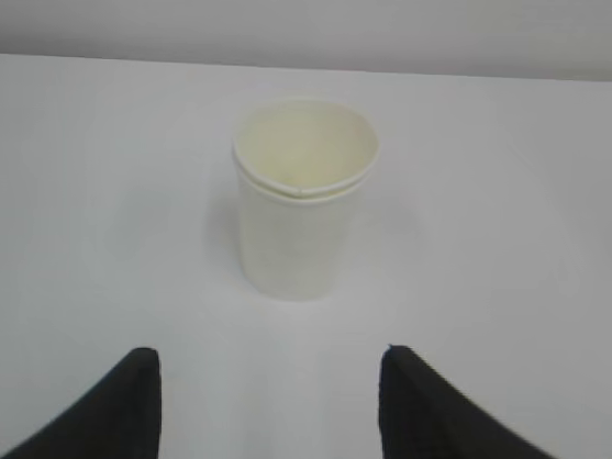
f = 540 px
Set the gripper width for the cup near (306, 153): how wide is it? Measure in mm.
56mm
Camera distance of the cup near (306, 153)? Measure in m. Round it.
0.29m
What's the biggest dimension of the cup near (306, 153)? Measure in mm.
102mm
